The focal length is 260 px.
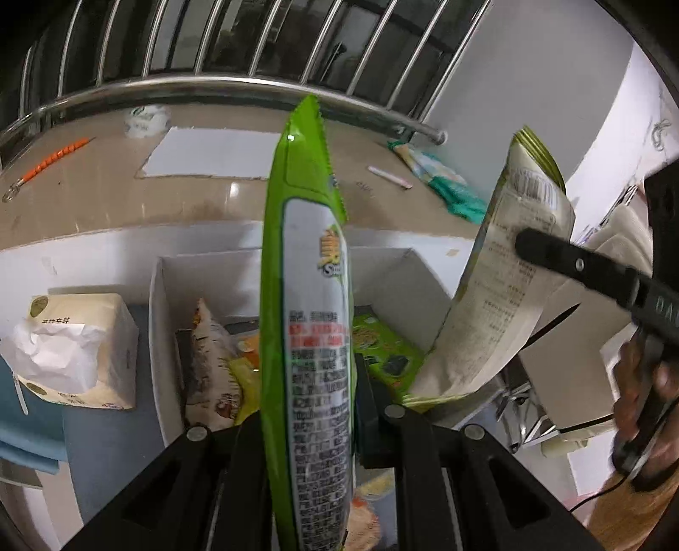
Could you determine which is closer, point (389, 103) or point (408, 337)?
point (408, 337)

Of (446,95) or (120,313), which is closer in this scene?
(120,313)

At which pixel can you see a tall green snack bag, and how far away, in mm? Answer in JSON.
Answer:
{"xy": [305, 297], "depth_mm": 63}

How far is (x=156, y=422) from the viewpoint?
0.619ft

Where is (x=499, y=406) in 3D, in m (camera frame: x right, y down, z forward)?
(0.809, 0.557, 1.010)

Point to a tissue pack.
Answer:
[76,352]

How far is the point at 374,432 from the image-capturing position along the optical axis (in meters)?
0.076

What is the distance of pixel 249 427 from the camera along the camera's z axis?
0.075m

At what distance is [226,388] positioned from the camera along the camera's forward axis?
188 mm

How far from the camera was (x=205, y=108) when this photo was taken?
446 mm

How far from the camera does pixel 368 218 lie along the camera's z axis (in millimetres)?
323

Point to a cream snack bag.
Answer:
(504, 288)

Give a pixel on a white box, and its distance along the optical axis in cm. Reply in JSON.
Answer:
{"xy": [158, 305], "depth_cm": 16.5}

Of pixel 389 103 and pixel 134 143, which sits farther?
pixel 389 103

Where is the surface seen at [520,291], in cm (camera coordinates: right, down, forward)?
(11.1, -0.1, 12.7)

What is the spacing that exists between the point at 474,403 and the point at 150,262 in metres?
0.353

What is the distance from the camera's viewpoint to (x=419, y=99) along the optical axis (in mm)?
660

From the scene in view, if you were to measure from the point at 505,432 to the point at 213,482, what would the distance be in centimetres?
141.1

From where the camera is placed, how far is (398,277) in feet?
1.091

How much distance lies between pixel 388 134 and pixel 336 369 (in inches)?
36.23

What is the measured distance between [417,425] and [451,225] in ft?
1.408
